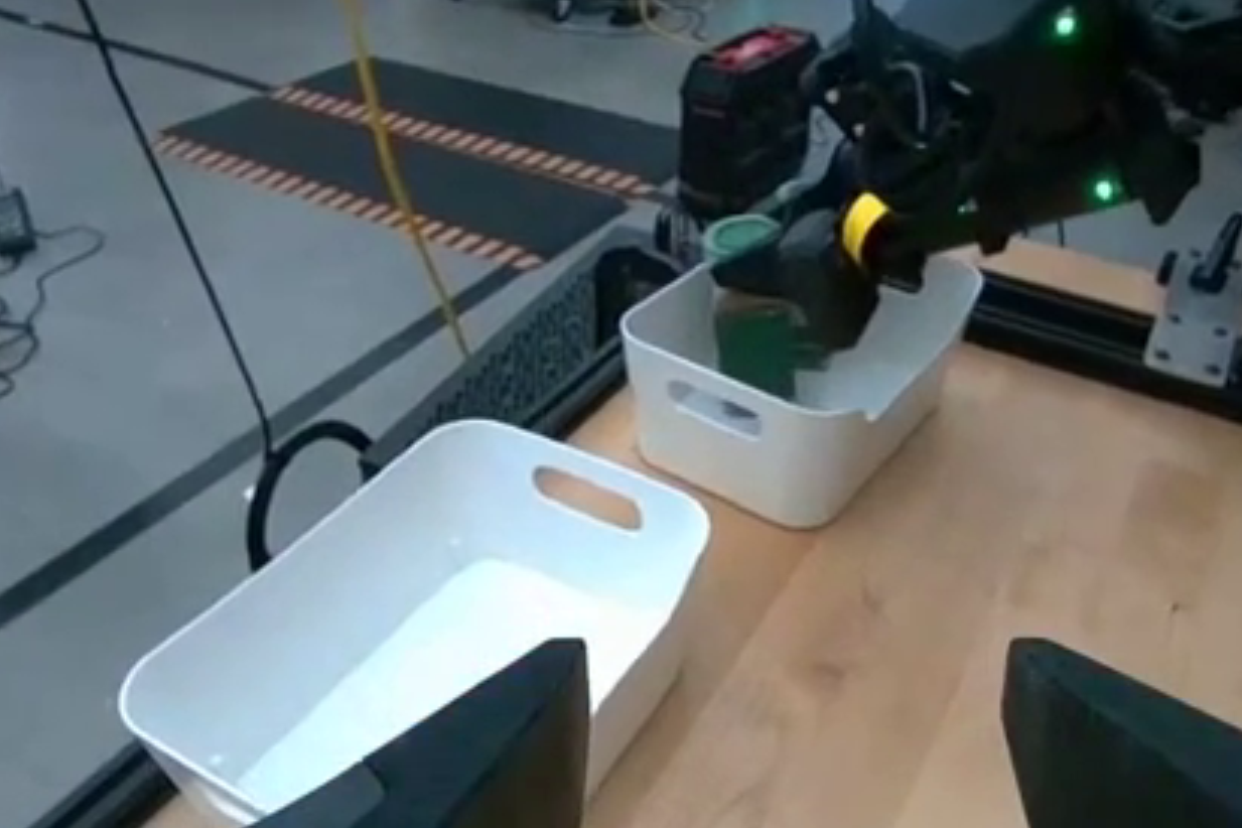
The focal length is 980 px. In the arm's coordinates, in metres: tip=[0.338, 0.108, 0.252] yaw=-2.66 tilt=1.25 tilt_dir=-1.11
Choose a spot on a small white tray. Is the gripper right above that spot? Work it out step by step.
Small white tray: pixel (457, 566)
Going straight down, the gripper lands: below the picture
Gap right in the picture ≈ -0.116 m
Gap up in the picture ≈ 0.286 m
Picture right, in the arm's axes = (cos(yaw), sin(yaw)) = (cos(-2.66), sin(-2.66)) = (-0.886, -0.463)
Picture up, in the arm's axes = (-sin(yaw), cos(yaw)) = (0.463, -0.886)
Move = gap right × picture right + gap up × picture up = -0.116 × (-0.886, -0.463) + 0.286 × (0.463, -0.886) = (0.235, -0.200) m
Target = tip + move = (0.338, 0.108) + (0.235, -0.200) = (0.573, -0.092) m
Distance to move = √(0.235² + (-0.200)²) = 0.309 m
Lined up (within 0.02 m)? 0.309 ≥ 0.02, so no
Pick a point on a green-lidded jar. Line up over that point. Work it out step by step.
Green-lidded jar: pixel (760, 321)
Going straight down, the gripper lands: below the picture
Gap right in the picture ≈ 0.029 m
Gap up in the picture ≈ 0.400 m
Picture right, in the arm's axes = (cos(yaw), sin(yaw)) = (cos(-2.66), sin(-2.66)) = (-0.886, -0.463)
Picture up, in the arm's axes = (-sin(yaw), cos(yaw)) = (0.463, -0.886)
Move = gap right × picture right + gap up × picture up = 0.029 × (-0.886, -0.463) + 0.400 × (0.463, -0.886) = (0.160, -0.368) m
Target = tip + move = (0.338, 0.108) + (0.160, -0.368) = (0.498, -0.260) m
Distance to move = √(0.160² + (-0.368)²) = 0.401 m
Lined up already (within 0.02 m)? 0.401 ≥ 0.02, so no
